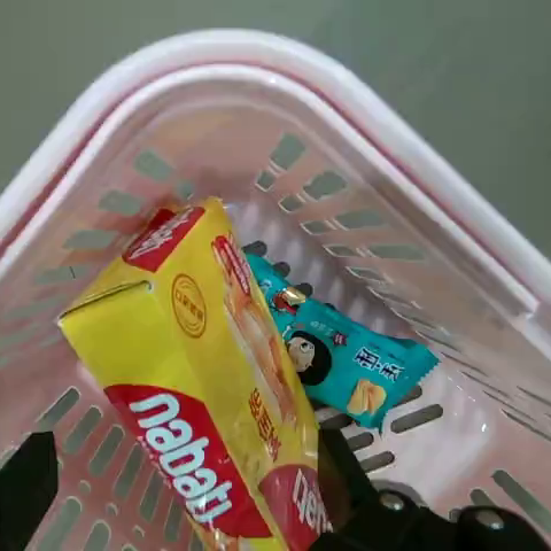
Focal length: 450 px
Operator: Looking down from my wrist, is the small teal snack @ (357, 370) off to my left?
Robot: no
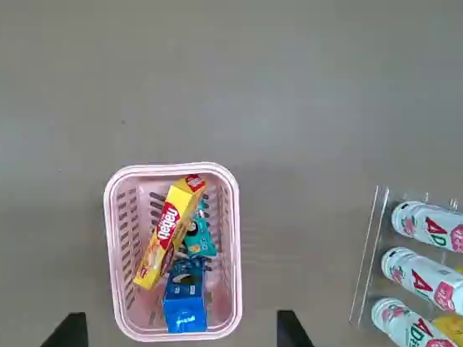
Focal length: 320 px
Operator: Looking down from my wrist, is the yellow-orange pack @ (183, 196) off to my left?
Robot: yes
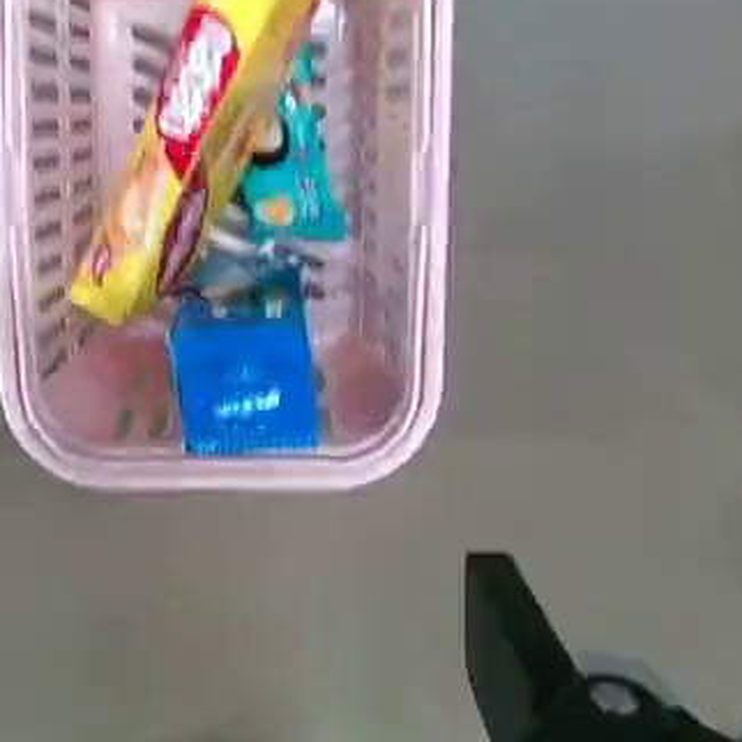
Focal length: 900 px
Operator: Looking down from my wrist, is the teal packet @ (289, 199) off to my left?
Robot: no
